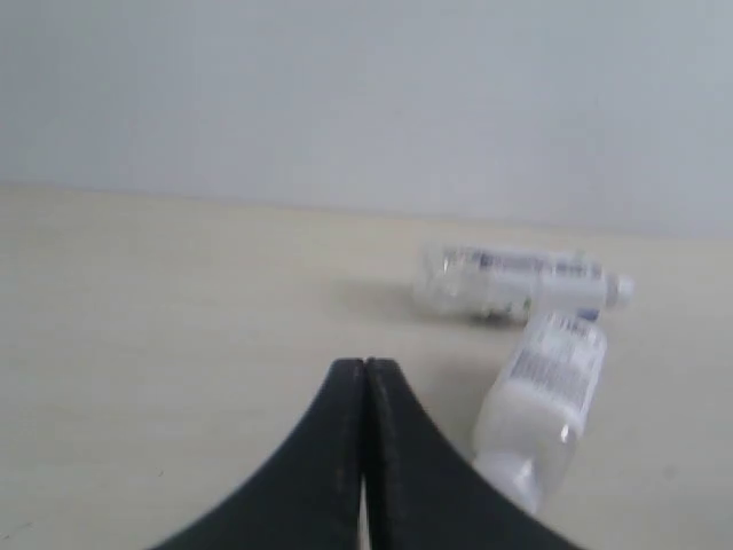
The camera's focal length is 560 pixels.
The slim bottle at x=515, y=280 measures 6cm across.
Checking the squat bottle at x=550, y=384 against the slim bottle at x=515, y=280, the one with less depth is the squat bottle.
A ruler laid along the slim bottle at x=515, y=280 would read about 21cm.
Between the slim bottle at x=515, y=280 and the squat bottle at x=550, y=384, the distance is 15cm.
